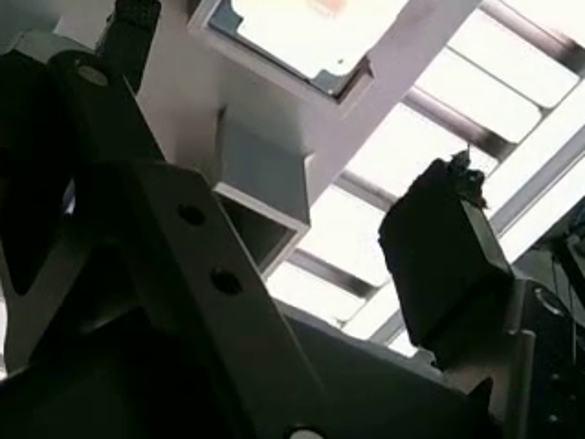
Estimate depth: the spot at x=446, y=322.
Around 5.2 in.

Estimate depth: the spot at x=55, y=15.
Around 8.6 in.

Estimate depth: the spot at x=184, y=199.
Around 3.5 in.

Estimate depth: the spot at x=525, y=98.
Around 10.0 in.

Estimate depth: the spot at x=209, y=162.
Around 10.0 in.

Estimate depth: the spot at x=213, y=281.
Around 3.2 in.

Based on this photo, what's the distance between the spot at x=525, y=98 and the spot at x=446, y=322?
Around 5.8 in.

